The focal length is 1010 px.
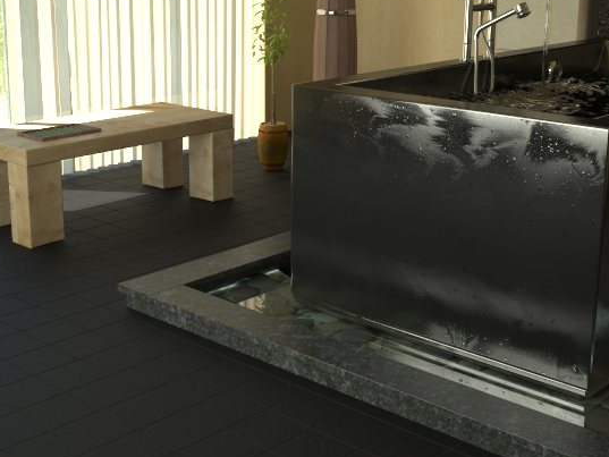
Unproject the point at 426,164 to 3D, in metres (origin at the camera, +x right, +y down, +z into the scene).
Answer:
(0.35, -0.18, 2.88)

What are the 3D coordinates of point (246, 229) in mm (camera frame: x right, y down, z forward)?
(-245, 4, 4247)

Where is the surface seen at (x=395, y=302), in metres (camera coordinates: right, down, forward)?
(0.27, 0.22, 3.07)

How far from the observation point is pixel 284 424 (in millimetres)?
2585

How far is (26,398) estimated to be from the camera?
271 centimetres

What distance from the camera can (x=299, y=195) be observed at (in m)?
3.25

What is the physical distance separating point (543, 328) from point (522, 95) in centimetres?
125

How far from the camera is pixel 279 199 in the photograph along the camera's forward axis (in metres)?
4.73

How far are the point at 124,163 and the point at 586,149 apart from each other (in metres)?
3.34

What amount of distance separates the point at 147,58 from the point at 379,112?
8.85ft

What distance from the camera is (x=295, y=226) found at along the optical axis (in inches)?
129

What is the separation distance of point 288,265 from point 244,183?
1.35 metres

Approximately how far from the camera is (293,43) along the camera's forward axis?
623 centimetres

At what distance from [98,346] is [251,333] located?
0.48 metres

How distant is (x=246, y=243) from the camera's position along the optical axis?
13.3 feet

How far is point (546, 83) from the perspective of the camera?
13.1ft

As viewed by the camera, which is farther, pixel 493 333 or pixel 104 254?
pixel 104 254

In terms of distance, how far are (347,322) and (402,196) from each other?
49 centimetres

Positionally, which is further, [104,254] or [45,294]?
[104,254]

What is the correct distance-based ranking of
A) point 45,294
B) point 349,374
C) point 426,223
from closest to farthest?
point 349,374, point 426,223, point 45,294

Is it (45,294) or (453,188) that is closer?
(453,188)

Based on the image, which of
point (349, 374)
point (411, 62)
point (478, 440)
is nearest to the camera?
point (478, 440)

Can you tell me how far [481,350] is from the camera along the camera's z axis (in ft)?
9.49
